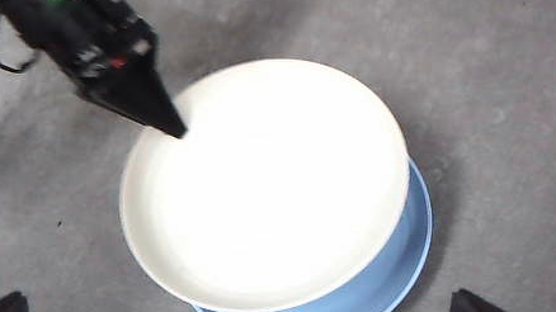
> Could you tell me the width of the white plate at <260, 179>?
Looks like 195 millimetres.
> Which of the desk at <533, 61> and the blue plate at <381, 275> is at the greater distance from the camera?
The desk.
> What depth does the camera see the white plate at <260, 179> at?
Maybe 419 millimetres.
